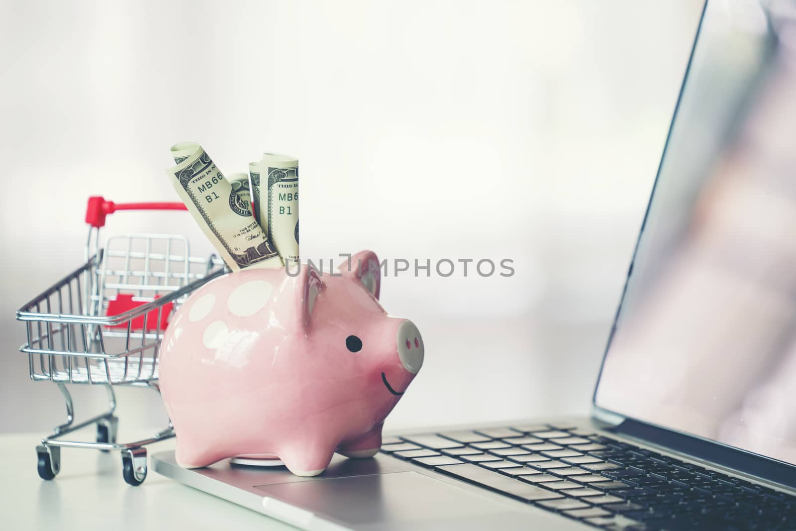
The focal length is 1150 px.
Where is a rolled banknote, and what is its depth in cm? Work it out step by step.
Pixel: (221, 211)
Opposite edges: (172, 147), (262, 266)
Size in pixels = √((262 − 172)² + (266 − 147)²) = 149 px
Actual size ≈ 5.8 cm
Depth = focal length × actual size / size in pixels = 1150 × 5.8 / 149 = 44.8 cm
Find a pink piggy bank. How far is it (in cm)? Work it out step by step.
Pixel: (286, 366)
Opposite edges: (162, 394), (420, 339)
Size in pixels = √((420 − 162)² + (394 − 339)²) = 264 px
Actual size ≈ 10.0 cm
Depth = focal length × actual size / size in pixels = 1150 × 10.0 / 264 = 43.6 cm
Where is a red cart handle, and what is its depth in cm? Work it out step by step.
Pixel: (111, 207)
Opposite edges: (86, 212), (184, 204)
Size in pixels = √((184 − 86)² + (212 − 204)²) = 98 px
Actual size ≈ 4.9 cm
Depth = focal length × actual size / size in pixels = 1150 × 4.9 / 98 = 57.5 cm
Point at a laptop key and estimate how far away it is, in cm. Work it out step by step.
Pixel: (499, 482)
Opposite edges: (439, 467), (563, 497)
Size in pixels = √((563 − 439)² + (497 − 467)²) = 128 px
Actual size ≈ 4.6 cm
Depth = focal length × actual size / size in pixels = 1150 × 4.6 / 128 = 41.3 cm
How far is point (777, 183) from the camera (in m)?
0.451
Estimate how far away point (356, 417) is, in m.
0.439
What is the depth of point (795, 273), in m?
0.437
